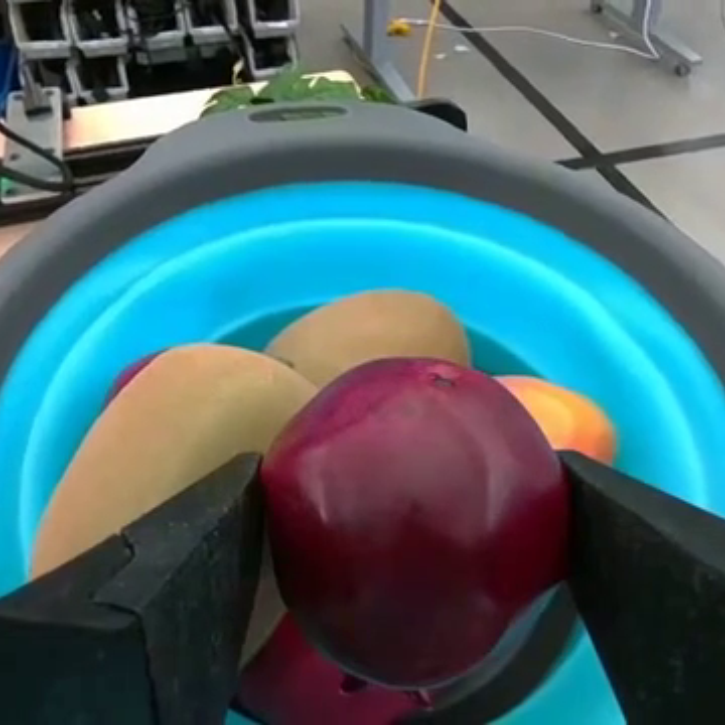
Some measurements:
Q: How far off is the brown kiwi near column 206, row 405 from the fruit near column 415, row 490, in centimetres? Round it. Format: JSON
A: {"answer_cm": 5}
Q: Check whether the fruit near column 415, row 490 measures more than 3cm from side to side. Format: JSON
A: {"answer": true}
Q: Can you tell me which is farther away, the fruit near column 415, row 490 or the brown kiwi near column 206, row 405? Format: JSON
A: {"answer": "brown kiwi"}
